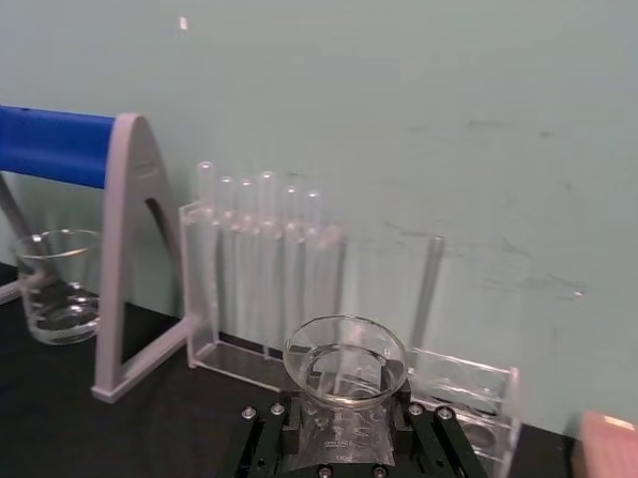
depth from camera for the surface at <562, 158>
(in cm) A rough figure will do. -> 33 centimetres
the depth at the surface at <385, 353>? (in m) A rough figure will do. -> 0.16 metres
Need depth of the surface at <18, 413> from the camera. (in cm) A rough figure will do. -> 40 centimetres
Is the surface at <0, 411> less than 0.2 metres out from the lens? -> no
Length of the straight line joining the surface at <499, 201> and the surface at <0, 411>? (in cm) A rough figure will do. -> 50 centimetres
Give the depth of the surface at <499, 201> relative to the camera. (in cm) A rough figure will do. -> 36 centimetres
